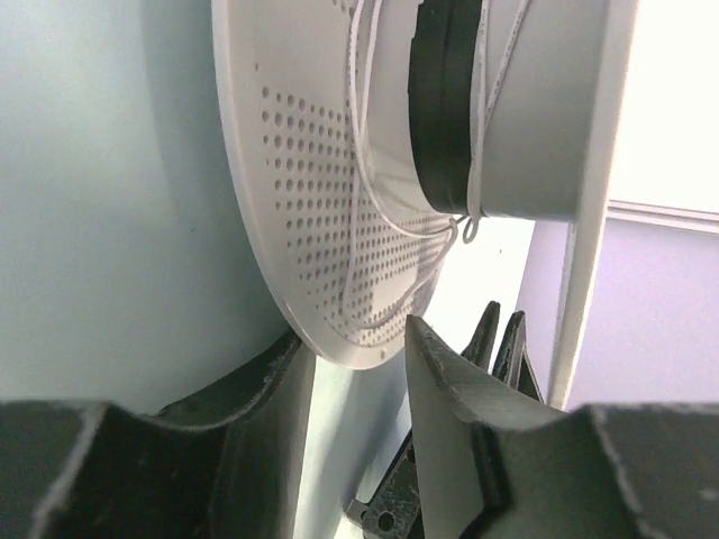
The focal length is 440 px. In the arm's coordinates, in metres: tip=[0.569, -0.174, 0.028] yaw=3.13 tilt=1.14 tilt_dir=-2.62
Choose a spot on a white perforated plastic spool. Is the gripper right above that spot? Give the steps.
White perforated plastic spool: at (281, 51)
Going straight down, the gripper lands at: (357, 324)
Offset right in the picture ≈ -0.030 m
Offset up in the picture ≈ 0.082 m
Picture right, in the arm's axes = (cos(yaw), sin(yaw)) = (cos(3.13), sin(3.13)) = (-1.000, 0.012)
Picture up, in the arm's axes = (-sin(yaw), cos(yaw)) = (-0.012, -1.000)
Move = offset right × picture right + offset up × picture up = -0.030 × (-1.000, 0.012) + 0.082 × (-0.012, -1.000) = (0.029, -0.082) m
Target = tip + move = (0.569, -0.174) + (0.029, -0.082) = (0.598, -0.256) m
Distance to move = √(0.029² + (-0.082)²) = 0.087 m
Lined up (within 0.02 m)? 0.087 ≥ 0.02, so no
